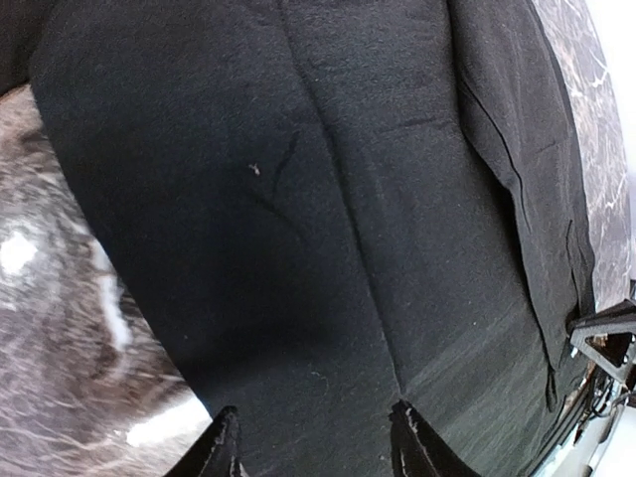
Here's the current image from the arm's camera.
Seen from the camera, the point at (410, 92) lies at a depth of 149 millimeters.
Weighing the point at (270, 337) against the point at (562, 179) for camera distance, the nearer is the point at (270, 337).
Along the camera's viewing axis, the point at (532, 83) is 204 millimeters out.
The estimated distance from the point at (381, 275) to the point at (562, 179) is 212 millimeters.
